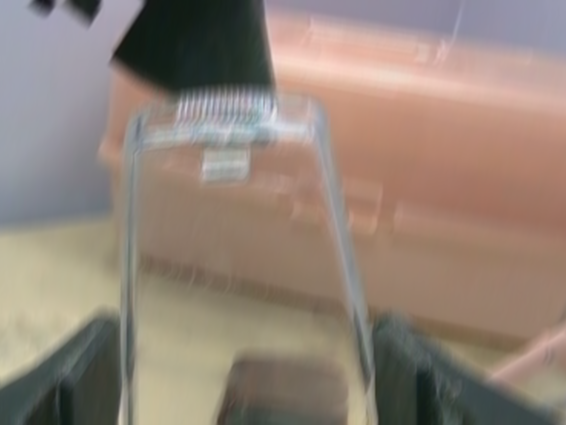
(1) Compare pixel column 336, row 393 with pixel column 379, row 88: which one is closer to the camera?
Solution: pixel column 336, row 393
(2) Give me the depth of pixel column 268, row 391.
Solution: around 12.9 cm
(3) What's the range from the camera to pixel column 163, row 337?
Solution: around 12.6 cm
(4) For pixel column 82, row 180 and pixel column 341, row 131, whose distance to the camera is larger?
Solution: pixel column 82, row 180
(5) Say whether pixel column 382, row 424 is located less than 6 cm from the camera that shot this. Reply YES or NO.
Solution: NO
